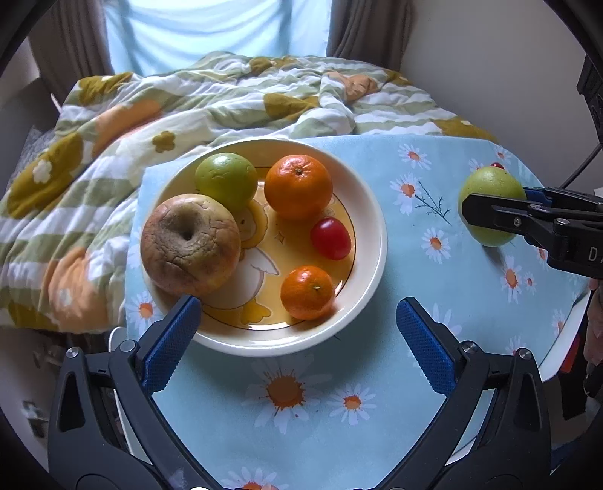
the small tangerine width estimate - 3.6cm
object width the cherry tomato - 3.5cm
camera range to the cherry tomato - 17.5cm
depth at the bowl - 19.0cm
